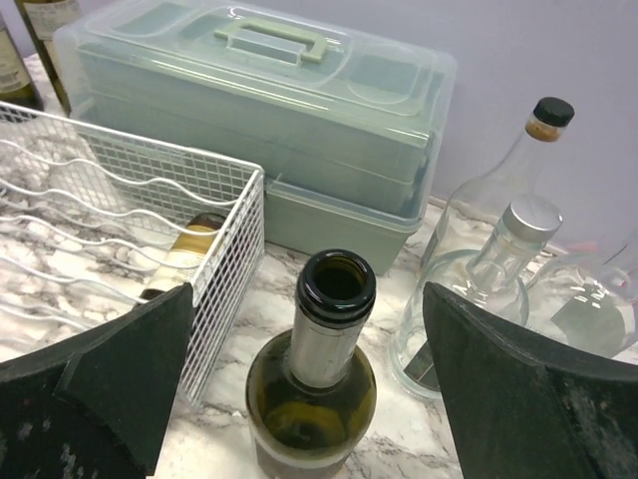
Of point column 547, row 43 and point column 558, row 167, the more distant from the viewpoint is point column 558, row 167.
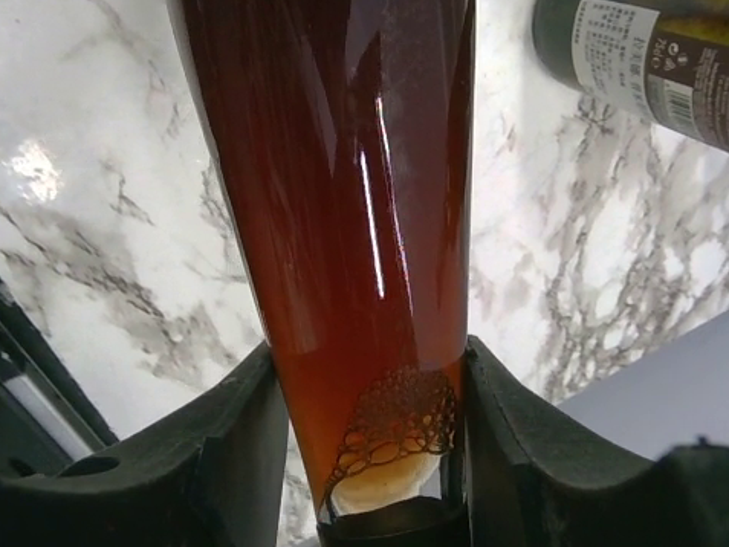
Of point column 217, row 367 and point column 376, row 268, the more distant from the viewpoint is point column 217, row 367.
